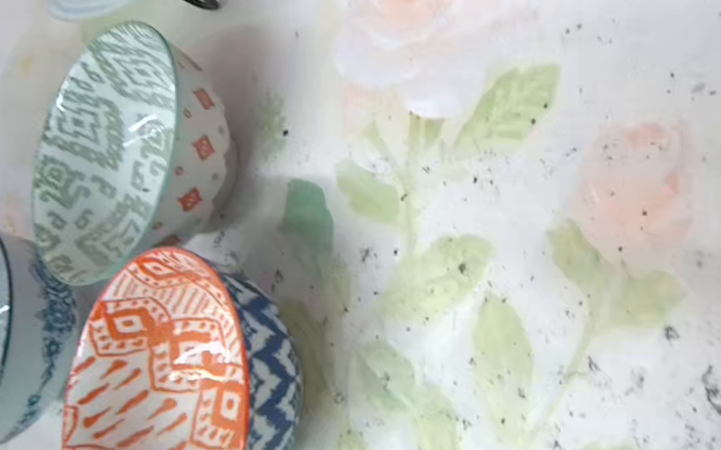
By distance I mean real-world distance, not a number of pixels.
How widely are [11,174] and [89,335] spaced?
0.28 m

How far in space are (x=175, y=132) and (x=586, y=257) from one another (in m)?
0.18

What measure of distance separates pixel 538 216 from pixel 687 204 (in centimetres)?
5.6

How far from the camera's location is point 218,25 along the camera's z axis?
0.38m

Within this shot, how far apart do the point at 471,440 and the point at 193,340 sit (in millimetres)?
147

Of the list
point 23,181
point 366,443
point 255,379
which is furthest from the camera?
point 23,181

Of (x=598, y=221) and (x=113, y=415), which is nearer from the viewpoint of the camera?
(x=598, y=221)

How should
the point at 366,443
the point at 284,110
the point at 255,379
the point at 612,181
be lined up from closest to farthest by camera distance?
the point at 612,181, the point at 255,379, the point at 366,443, the point at 284,110

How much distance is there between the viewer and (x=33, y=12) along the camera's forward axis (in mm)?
553

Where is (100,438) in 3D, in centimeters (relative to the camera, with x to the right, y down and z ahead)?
(-10.4, 8.3, 30.6)

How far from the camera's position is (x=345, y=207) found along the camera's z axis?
0.29 m

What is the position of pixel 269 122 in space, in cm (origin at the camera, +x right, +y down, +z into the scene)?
(-4.3, -5.1, 33.3)

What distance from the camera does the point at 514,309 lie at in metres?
0.22

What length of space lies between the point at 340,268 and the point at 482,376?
86 millimetres

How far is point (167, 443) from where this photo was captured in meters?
0.31

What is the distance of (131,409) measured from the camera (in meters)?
0.31

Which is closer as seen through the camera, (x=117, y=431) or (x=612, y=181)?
(x=612, y=181)

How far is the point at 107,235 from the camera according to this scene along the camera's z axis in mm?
358

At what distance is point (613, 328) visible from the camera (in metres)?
0.19

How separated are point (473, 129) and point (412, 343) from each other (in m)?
0.09

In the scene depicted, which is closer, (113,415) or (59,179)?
(113,415)

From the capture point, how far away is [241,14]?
0.36m

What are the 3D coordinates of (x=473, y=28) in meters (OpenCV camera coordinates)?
(0.049, -0.080, 0.248)
